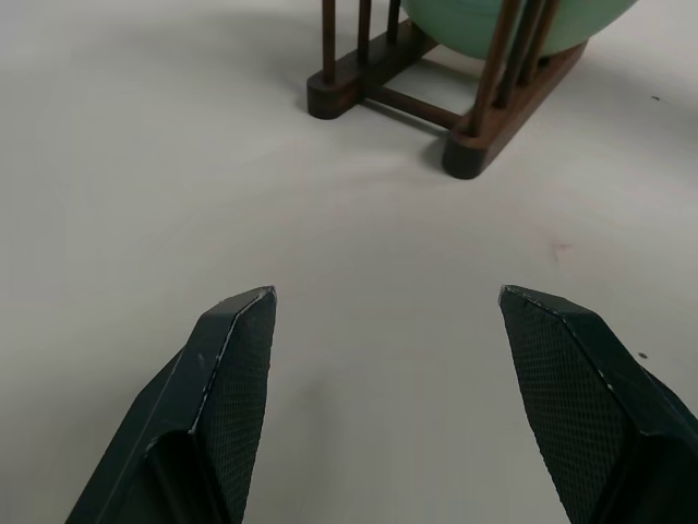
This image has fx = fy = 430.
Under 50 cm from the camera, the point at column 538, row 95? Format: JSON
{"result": true}
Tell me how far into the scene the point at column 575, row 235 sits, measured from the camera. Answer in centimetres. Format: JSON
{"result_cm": 20.6}
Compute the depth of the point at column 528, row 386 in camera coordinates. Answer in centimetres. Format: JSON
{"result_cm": 9.1}
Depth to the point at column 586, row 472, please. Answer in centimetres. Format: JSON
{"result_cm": 6.8}
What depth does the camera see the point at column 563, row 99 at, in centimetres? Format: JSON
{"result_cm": 29.1}
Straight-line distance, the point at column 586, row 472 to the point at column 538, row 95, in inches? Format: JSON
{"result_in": 10.2}
